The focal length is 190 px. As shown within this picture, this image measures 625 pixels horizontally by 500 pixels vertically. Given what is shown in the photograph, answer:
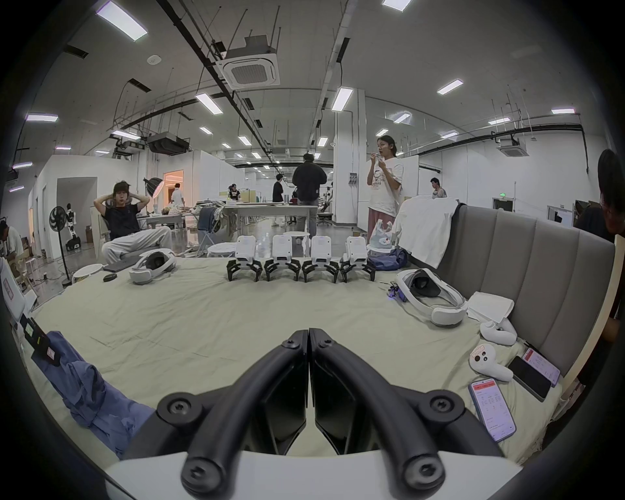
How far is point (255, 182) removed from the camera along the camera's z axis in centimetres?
756.6

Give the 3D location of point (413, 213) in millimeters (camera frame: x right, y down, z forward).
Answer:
(517, -190, 852)

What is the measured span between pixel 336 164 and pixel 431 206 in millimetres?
5631

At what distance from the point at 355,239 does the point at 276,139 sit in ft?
27.604

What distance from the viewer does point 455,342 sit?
1.167 ft

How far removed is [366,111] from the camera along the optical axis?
5.516 metres

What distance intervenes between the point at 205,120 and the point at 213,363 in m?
8.436

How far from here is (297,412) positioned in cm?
7.4

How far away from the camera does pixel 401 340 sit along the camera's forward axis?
40.0cm

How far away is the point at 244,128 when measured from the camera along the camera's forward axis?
618.3 cm

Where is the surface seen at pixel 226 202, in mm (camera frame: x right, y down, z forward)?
(-1347, -745, 2629)

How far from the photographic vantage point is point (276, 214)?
91.03 inches

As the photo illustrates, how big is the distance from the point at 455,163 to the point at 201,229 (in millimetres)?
8712

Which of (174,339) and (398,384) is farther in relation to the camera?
(174,339)

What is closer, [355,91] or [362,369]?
[362,369]

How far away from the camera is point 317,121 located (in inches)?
241.66

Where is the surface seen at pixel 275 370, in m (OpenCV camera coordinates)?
(-0.015, 0.049, 0.065)

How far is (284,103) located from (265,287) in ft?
24.160

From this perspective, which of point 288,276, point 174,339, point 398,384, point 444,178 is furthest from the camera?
point 444,178

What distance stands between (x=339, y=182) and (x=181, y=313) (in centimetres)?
602.2

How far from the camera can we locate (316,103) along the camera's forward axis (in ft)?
17.619

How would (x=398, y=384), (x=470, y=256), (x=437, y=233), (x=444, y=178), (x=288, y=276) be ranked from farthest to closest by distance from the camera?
1. (x=444, y=178)
2. (x=288, y=276)
3. (x=437, y=233)
4. (x=470, y=256)
5. (x=398, y=384)

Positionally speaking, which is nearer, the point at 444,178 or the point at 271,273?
the point at 271,273
